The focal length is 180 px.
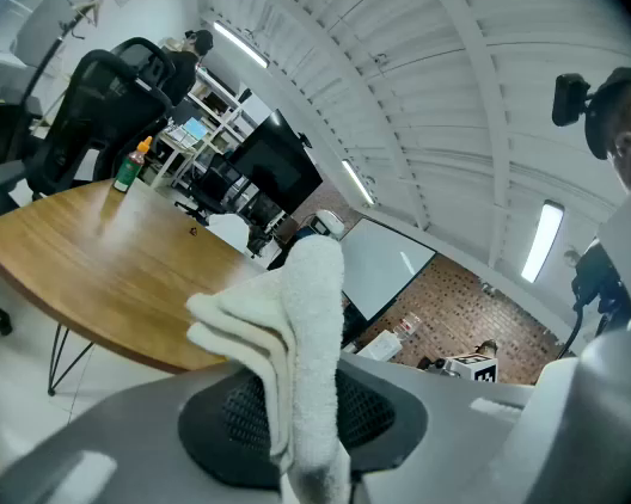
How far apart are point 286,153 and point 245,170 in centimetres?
50.7

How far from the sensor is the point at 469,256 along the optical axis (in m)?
2.64

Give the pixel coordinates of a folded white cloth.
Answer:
(304,321)

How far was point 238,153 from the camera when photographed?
1548mm

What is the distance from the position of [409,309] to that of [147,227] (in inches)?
131.09

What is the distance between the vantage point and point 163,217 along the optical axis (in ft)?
1.51

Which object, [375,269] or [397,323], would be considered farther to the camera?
[397,323]

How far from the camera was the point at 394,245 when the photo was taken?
1825 millimetres

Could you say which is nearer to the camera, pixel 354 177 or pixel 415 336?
pixel 415 336

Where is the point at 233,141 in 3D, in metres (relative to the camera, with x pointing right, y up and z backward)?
(-1.579, 2.228, -3.103)

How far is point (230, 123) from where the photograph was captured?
2.85 meters

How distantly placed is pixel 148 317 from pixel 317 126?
4.29 metres

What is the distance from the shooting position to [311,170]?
2306 mm

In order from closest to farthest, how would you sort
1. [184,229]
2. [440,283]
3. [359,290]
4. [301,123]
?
[184,229]
[359,290]
[440,283]
[301,123]

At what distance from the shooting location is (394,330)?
2.52m

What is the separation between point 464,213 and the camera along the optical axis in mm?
2415

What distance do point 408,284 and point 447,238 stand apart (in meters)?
2.42

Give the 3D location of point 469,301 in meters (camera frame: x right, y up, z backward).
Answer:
(2.358, -0.711, -2.266)
